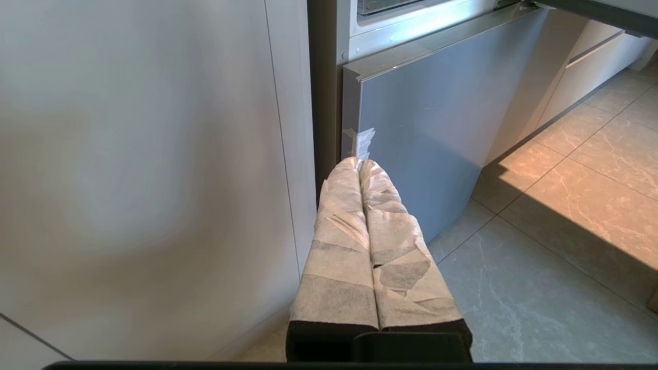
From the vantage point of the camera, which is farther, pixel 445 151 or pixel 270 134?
pixel 445 151

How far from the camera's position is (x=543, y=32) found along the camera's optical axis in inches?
40.02

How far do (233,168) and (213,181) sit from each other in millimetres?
38

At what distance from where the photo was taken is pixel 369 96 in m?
0.55

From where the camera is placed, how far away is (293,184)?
0.69 meters

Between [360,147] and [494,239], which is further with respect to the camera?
[494,239]

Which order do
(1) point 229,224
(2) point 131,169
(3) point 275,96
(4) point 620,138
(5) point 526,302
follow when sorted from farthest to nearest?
(4) point 620,138
(5) point 526,302
(1) point 229,224
(3) point 275,96
(2) point 131,169

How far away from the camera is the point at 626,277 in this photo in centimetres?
114.4

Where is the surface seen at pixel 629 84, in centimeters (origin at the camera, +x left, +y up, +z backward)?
(-183.3, 61.4, -202.3)

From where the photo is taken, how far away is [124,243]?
0.51 metres

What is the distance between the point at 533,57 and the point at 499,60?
16.42 inches

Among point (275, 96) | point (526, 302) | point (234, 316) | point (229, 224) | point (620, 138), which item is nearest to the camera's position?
point (275, 96)

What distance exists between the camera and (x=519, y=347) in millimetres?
988

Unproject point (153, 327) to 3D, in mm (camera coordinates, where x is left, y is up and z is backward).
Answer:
(334, -274, -660)

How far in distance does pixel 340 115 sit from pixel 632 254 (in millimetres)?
1284

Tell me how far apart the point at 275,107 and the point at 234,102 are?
7.5cm

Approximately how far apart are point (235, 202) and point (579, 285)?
3.868 ft

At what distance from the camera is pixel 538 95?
1.34 metres

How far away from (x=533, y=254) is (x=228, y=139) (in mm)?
1177

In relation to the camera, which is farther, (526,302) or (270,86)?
(526,302)

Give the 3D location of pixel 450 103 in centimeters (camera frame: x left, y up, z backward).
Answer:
(-27.6, 18.3, -74.2)

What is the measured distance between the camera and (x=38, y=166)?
38.3cm

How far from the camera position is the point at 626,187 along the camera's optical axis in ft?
4.71
